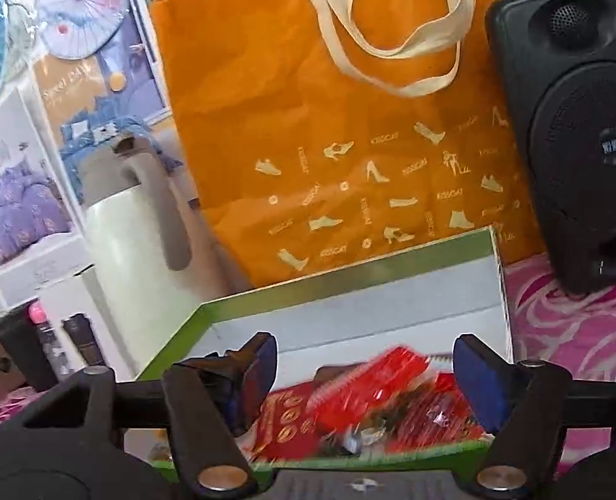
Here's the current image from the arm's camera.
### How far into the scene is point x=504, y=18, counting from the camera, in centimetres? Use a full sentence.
Point x=504, y=18 appears at a camera distance of 26.1 cm.

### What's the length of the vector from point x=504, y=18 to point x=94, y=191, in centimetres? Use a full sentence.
From point x=504, y=18 to point x=94, y=191 it is 38.8 cm.

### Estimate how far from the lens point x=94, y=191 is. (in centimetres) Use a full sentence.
Along the camera's viewing axis, point x=94, y=191 is 43.1 cm out.

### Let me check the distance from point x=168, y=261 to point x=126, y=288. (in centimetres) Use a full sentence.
The 3D distance between point x=168, y=261 and point x=126, y=288 comes to 6.9 cm.

